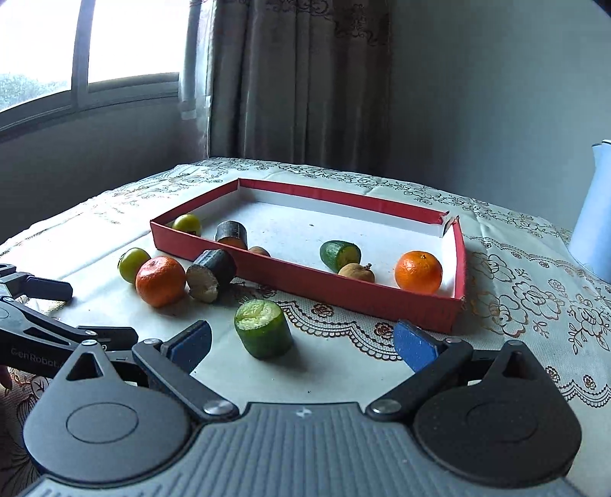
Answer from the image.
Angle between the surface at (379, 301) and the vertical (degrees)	7
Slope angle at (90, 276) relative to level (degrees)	0
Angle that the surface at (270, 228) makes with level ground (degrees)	1
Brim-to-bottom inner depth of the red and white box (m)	0.03
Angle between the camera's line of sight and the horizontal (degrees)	29
